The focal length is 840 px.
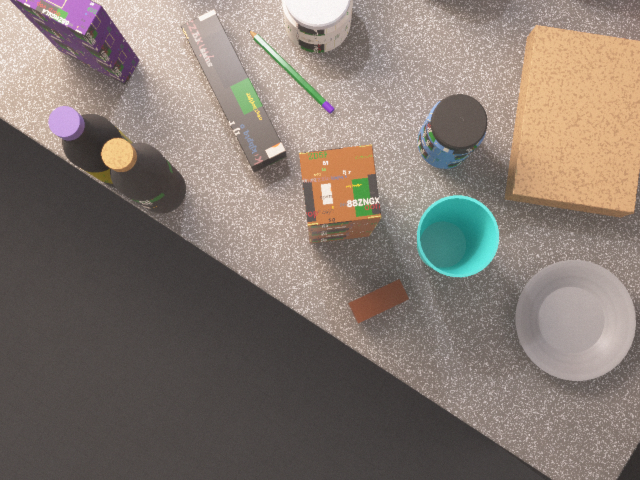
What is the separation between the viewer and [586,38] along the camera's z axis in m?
1.005

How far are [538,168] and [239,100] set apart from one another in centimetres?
36.3

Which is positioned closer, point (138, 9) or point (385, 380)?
point (138, 9)

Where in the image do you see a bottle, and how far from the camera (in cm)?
(144, 175), 86.2 cm

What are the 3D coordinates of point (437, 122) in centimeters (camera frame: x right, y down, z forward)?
(12.9, -12.9, 92.2)

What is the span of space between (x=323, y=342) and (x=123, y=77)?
0.859 metres

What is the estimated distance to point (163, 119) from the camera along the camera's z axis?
1042mm

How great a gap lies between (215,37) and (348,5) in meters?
0.168

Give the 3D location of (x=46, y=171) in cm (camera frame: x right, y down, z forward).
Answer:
(-57.4, -14.4, 176.7)

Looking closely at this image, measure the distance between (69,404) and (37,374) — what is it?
9.1cm

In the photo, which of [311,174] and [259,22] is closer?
[311,174]

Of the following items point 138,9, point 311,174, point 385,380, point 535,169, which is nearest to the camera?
point 311,174

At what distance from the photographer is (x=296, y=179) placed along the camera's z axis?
1.036m

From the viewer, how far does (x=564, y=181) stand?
0.990 m

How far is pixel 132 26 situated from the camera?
1052 mm

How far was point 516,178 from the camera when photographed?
990 mm

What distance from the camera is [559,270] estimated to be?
3.316ft

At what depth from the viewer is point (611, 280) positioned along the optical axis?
100.7 centimetres

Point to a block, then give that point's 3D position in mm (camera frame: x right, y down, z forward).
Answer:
[378, 301], at (69, 73, 996)
